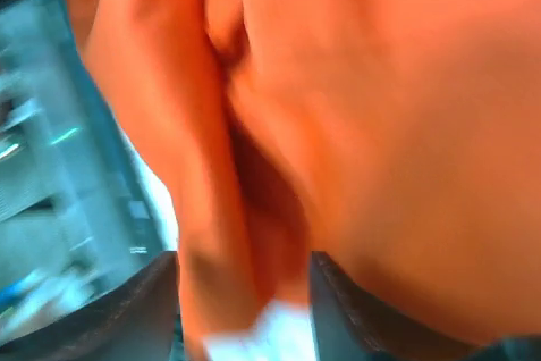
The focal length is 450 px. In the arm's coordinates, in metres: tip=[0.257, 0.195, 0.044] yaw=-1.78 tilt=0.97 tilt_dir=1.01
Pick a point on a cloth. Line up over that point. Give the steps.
Cloth: at (391, 99)
Spot straight below the gripper: (302, 233)
Gap right in the image ≈ 0.029 m
Gap up in the image ≈ 0.058 m
Image right, in the arm's axes = (cos(yaw), sin(yaw)) = (cos(-1.78), sin(-1.78)) = (-0.208, -0.978)
Image up, in the arm's axes = (-sin(yaw), cos(yaw)) = (0.978, -0.208)
Move = gap right · image right + gap up · image up = 0.029 · (-0.208, -0.978) + 0.058 · (0.978, -0.208) = (0.051, -0.040) m
New position = tip + move = (0.257, 0.195) + (0.051, -0.040) = (0.308, 0.155) m
Length of the move = √(0.051² + (-0.040)²) = 0.065 m
Lined up before the move (within 0.02 m)? 0.065 ≥ 0.02, so no
